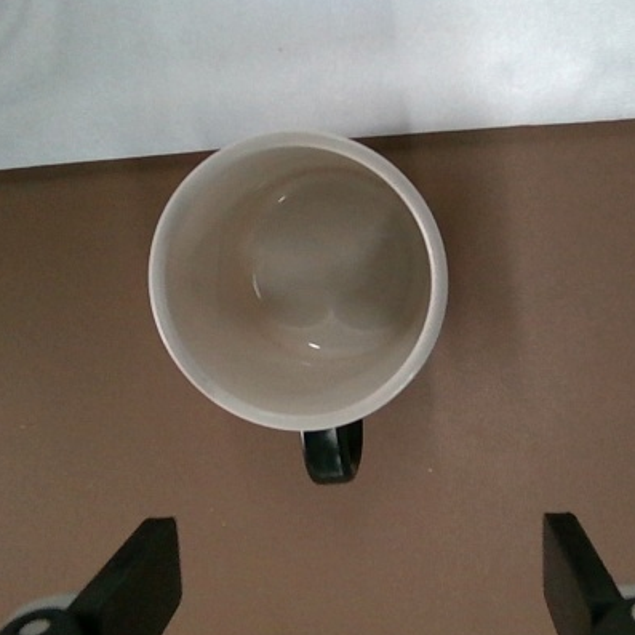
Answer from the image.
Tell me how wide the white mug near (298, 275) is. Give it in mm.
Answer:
98mm
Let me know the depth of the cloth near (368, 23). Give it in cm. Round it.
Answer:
27cm
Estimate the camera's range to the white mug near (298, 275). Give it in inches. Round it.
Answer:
11in
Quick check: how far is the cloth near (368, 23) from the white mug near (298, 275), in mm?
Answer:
114mm
